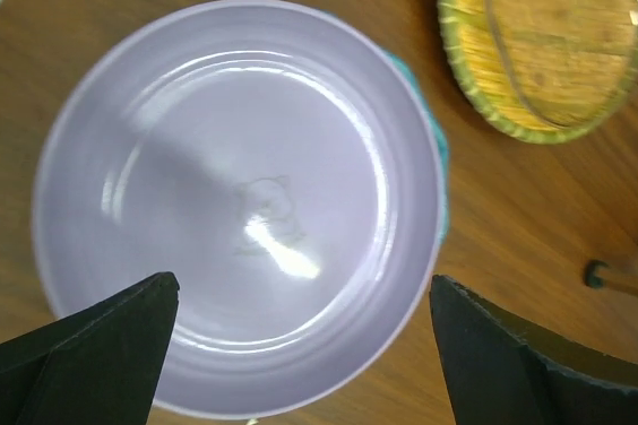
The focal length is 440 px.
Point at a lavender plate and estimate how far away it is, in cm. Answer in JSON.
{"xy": [246, 150], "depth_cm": 22.1}
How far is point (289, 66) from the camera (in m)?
0.220
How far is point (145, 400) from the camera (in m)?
0.121
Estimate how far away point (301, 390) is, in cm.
23.5
